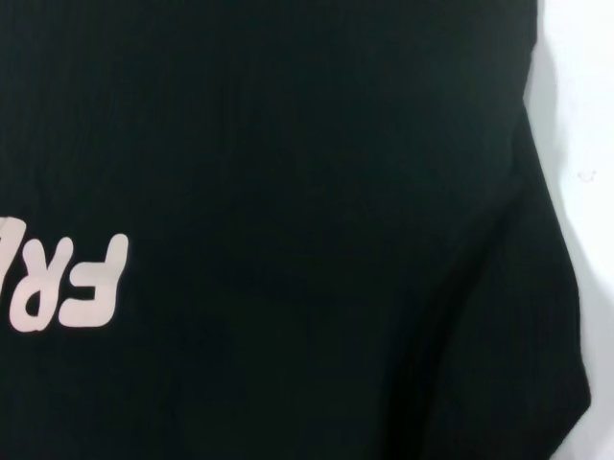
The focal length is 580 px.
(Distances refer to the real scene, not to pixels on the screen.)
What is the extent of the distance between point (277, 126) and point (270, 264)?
0.067m

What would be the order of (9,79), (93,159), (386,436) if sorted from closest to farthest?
1. (386,436)
2. (93,159)
3. (9,79)

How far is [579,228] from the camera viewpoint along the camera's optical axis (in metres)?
0.205

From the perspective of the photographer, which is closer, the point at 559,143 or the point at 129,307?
the point at 559,143

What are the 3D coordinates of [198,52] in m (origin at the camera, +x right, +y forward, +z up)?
(-0.060, 0.308, 0.094)

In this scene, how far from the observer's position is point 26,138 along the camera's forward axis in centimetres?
34.6

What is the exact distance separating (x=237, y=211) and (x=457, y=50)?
0.384ft

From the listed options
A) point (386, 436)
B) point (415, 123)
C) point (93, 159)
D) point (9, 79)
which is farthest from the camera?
point (9, 79)

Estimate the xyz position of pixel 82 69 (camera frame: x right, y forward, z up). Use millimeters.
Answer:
(-134, 343, 95)

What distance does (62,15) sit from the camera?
1.208ft

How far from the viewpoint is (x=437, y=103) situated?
0.238m

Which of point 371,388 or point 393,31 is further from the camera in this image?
point 393,31

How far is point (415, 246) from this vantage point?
0.222 metres

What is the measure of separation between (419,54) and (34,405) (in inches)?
9.41

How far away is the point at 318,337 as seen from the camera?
8.98 inches

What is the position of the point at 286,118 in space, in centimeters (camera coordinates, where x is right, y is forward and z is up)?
(-1.2, 26.9, 5.2)

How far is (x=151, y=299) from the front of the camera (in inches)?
10.58

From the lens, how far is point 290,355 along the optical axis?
23.1 cm

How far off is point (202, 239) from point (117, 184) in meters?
0.067

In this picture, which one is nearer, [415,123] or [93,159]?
[415,123]

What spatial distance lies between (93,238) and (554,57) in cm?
22.7

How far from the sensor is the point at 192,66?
0.307 m

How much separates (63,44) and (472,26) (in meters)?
0.249
